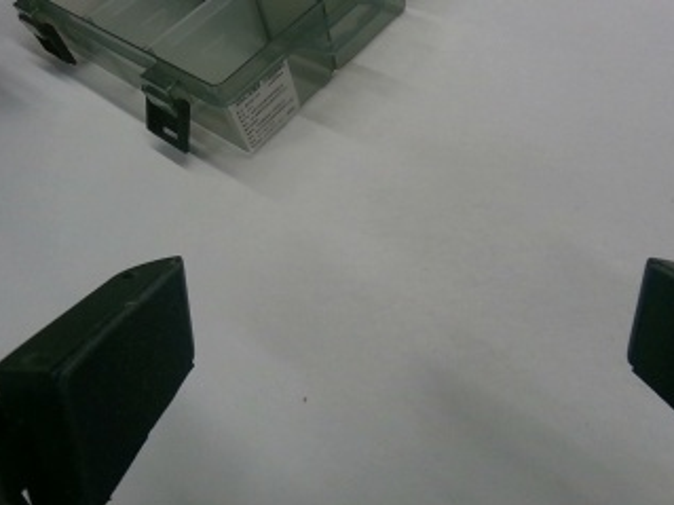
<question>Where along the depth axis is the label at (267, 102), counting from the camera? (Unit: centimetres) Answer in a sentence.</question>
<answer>In camera coordinates, the label at (267, 102) has a depth of 20.4 cm.</answer>
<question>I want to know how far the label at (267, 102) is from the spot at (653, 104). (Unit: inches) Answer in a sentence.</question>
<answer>distance from the label at (267, 102) to the spot at (653, 104) is roughly 6.7 in</answer>
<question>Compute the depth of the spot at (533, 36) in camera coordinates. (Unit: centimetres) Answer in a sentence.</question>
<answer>Seen from the camera, the spot at (533, 36) lies at a depth of 22.6 cm.</answer>
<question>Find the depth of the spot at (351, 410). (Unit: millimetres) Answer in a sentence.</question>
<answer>The distance from the camera to the spot at (351, 410) is 155 mm.</answer>
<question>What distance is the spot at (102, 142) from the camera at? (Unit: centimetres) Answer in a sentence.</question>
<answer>The camera sees the spot at (102, 142) at a depth of 24.3 cm.</answer>
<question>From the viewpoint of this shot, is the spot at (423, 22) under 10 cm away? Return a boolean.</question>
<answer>False</answer>
